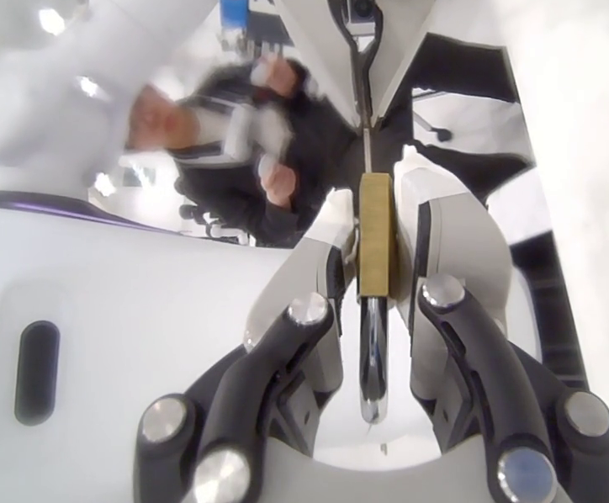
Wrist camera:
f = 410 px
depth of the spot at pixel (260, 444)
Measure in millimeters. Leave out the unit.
68

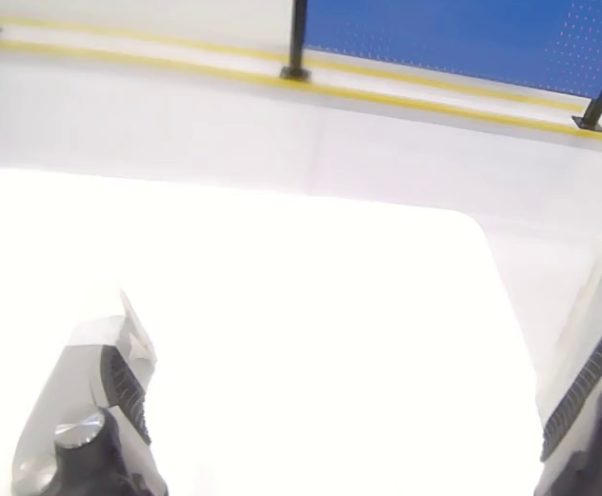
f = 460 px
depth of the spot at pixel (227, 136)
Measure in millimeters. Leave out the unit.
1741

